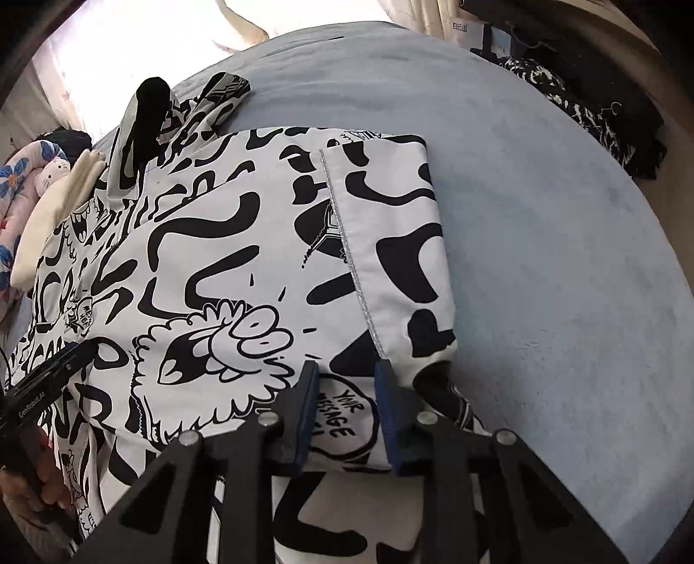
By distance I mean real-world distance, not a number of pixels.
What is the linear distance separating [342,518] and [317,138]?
28.0 cm

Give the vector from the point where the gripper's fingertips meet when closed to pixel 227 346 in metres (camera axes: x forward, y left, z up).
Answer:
(0.002, 0.066, 0.011)

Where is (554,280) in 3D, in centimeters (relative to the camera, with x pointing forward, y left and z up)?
(12.2, -12.2, 1.1)

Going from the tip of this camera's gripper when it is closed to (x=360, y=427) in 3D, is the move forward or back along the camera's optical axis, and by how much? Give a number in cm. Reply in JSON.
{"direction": "back", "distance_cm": 2.7}

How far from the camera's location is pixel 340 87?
272mm

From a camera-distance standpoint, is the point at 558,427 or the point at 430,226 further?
the point at 430,226

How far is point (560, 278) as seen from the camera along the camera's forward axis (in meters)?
0.122

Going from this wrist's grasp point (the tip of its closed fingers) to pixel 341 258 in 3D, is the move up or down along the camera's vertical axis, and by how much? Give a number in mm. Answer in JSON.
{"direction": "up", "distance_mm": 59}

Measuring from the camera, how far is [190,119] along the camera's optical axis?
262mm

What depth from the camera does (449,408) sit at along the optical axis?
98mm

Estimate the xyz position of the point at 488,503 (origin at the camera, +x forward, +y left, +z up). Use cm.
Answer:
(4.9, -3.9, -5.6)

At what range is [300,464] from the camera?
6.5cm

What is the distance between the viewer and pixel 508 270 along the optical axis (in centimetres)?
13.1

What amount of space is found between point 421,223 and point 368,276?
4.3 centimetres

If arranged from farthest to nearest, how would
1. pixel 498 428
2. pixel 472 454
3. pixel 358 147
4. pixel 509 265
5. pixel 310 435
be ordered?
pixel 358 147, pixel 509 265, pixel 498 428, pixel 310 435, pixel 472 454

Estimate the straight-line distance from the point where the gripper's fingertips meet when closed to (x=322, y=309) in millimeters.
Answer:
35

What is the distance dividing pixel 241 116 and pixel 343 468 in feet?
1.324

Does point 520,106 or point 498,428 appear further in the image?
point 520,106

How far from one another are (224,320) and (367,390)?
0.291ft

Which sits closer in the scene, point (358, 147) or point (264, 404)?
point (264, 404)

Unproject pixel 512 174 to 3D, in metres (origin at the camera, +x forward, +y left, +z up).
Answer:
(0.160, -0.126, 0.096)

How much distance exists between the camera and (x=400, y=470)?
63 mm

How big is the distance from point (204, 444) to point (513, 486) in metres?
0.088

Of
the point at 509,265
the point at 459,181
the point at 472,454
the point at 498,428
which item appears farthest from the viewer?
the point at 459,181

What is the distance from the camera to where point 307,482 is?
0.103 m

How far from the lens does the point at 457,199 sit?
15.7 cm

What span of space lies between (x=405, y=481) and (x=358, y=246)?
0.397 feet
